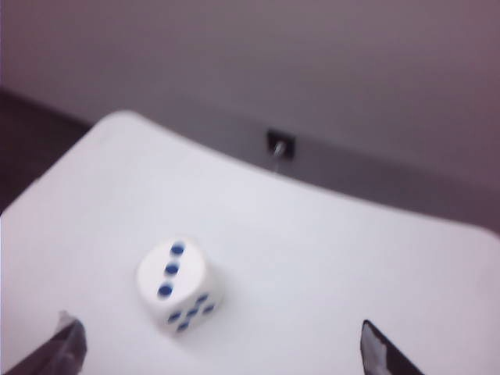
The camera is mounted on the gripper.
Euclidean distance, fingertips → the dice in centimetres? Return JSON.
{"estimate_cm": 31}

